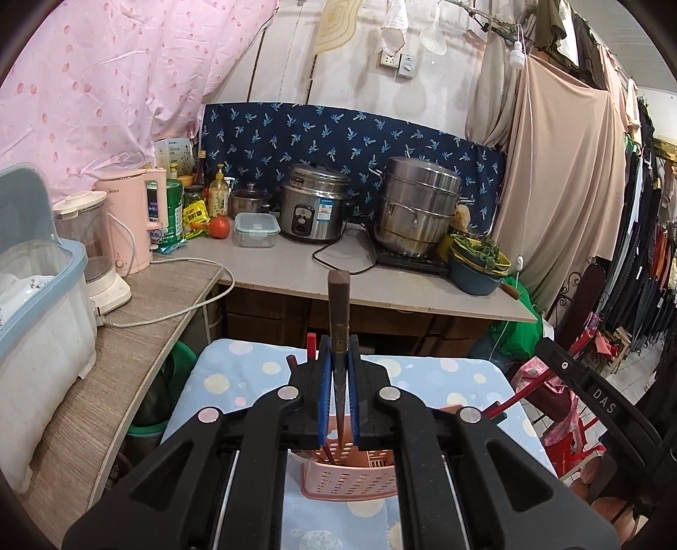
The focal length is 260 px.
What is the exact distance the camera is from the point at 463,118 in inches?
41.45

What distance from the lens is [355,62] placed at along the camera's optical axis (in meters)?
0.918

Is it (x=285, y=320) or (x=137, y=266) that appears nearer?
(x=137, y=266)

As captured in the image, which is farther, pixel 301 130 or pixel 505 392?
pixel 301 130

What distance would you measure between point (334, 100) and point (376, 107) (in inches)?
7.81

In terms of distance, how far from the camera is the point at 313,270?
2.475 feet

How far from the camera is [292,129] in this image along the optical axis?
0.975 meters

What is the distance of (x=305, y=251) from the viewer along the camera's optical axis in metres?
0.860

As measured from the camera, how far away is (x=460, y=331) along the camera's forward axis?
2.913ft

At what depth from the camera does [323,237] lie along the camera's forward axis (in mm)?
924

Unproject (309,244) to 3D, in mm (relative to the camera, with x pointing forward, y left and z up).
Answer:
(913, 105, 104)

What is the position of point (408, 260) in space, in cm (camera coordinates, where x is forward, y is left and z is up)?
(86.4, -23.4, 4.6)

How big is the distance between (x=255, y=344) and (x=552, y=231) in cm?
142.3

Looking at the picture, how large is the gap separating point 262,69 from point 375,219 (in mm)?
912

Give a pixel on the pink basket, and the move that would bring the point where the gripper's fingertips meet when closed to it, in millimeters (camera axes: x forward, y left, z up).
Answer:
(351,476), offset (71, -13, -166)

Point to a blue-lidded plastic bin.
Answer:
(42, 271)

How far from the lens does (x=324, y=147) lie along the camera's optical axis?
1.018 metres

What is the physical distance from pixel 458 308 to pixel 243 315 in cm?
67.8

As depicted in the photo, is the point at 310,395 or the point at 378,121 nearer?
the point at 310,395

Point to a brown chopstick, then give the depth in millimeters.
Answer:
[339,313], 94 millimeters

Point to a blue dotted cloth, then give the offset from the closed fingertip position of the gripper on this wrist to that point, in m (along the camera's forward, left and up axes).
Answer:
(237, 372), offset (0.294, 0.185, -0.145)
